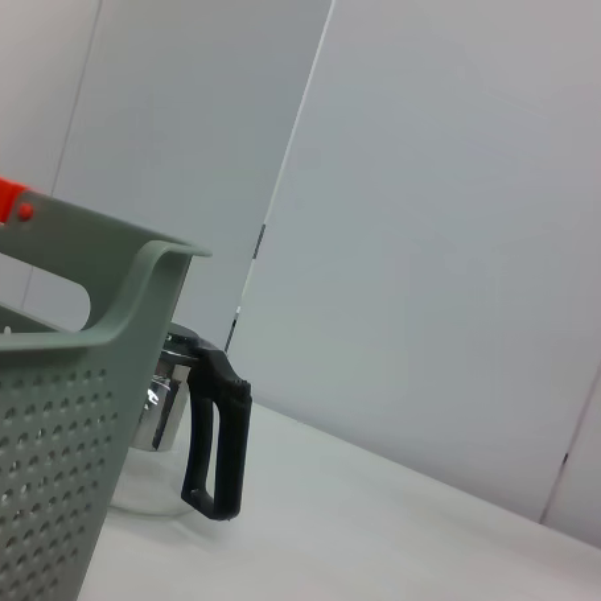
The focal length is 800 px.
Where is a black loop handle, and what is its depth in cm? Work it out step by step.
Position in the image: (214, 382)
Edges: (212, 518), (222, 352)
Size in the image = √((222 − 212)² + (518 − 352)²) = 166 px
Real size ≈ 10.8 cm
Distance = focal length × real size / size in the image = 800 × 10.8 / 166 = 52.0 cm
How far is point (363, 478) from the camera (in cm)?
77.7
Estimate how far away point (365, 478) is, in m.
0.78
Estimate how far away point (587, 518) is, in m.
0.82
